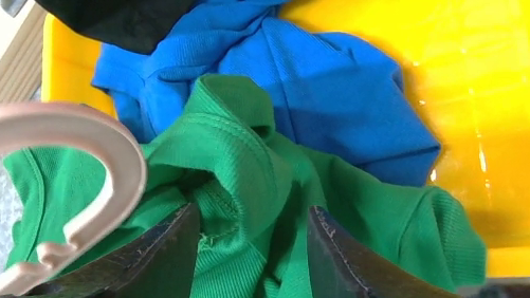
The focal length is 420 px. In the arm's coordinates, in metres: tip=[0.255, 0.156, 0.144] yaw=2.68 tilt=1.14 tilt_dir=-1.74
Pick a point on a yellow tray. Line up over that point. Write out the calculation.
Yellow tray: pixel (512, 51)
Going straight down, the gripper lands at: (372, 226)
Gap right in the image ≈ 0.086 m
Gap up in the image ≈ 0.095 m
Image right, in the arm's axes = (cos(yaw), sin(yaw)) = (cos(2.68), sin(2.68)) = (-0.895, 0.445)
Image up, in the arm's axes = (-sin(yaw), cos(yaw)) = (-0.445, -0.895)
Move = gap right × image right + gap up × image up = 0.086 × (-0.895, 0.445) + 0.095 × (-0.445, -0.895) = (-0.119, -0.047) m
New position = tip + move = (0.255, 0.156) + (-0.119, -0.047) = (0.136, 0.109) m
Length of the move = √((-0.119)² + (-0.047)²) = 0.128 m
Already lined up (within 0.02 m)? 0.128 ≥ 0.02, so no
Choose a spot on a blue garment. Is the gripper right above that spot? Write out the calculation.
Blue garment: pixel (342, 93)
Going straight down, the gripper lands at: (372, 226)
Gap right in the image ≈ -0.009 m
Gap up in the image ≈ 0.084 m
Image right, in the arm's axes = (cos(yaw), sin(yaw)) = (cos(2.68), sin(2.68)) = (-0.895, 0.445)
Image up, in the arm's axes = (-sin(yaw), cos(yaw)) = (-0.445, -0.895)
Move = gap right × image right + gap up × image up = -0.009 × (-0.895, 0.445) + 0.084 × (-0.445, -0.895) = (-0.029, -0.079) m
New position = tip + move = (0.255, 0.156) + (-0.029, -0.079) = (0.226, 0.077) m
Length of the move = √((-0.029)² + (-0.079)²) = 0.084 m
Lined up (within 0.02 m)? 0.084 ≥ 0.02, so no
